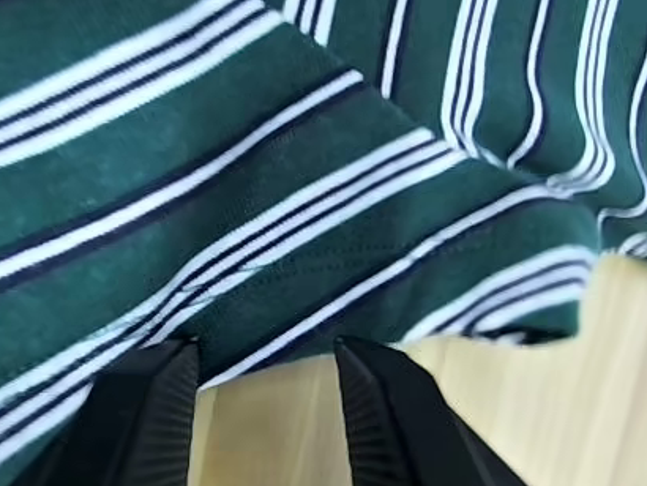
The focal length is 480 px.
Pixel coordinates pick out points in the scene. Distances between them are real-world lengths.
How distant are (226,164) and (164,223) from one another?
0.68 inches

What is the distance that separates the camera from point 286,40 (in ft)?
0.332

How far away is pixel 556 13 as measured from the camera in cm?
14.1

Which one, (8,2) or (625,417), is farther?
(625,417)

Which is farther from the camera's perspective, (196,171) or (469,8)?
(469,8)

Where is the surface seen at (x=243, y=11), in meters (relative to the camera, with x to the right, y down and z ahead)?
(-0.016, -0.044, 0.097)

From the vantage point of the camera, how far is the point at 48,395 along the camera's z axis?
8.1cm

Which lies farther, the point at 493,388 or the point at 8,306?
the point at 493,388

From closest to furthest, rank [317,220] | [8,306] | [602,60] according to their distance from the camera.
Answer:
[8,306]
[317,220]
[602,60]

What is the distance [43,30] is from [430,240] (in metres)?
0.087

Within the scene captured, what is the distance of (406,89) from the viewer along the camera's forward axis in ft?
0.378

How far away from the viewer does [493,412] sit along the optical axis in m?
0.133

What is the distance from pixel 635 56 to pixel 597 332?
82mm

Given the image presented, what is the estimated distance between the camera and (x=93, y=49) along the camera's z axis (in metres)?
0.084

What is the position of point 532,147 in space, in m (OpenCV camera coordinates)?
(0.053, -0.024, 0.133)

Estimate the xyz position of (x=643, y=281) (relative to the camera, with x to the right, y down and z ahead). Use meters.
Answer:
(0.104, 0.014, 0.169)

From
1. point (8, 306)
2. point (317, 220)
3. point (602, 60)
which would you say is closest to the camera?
point (8, 306)

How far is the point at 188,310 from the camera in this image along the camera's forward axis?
0.095m

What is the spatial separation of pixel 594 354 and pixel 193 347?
132mm

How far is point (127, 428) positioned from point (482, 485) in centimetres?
4.6

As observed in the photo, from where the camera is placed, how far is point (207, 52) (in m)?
0.094

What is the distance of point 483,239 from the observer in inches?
4.75
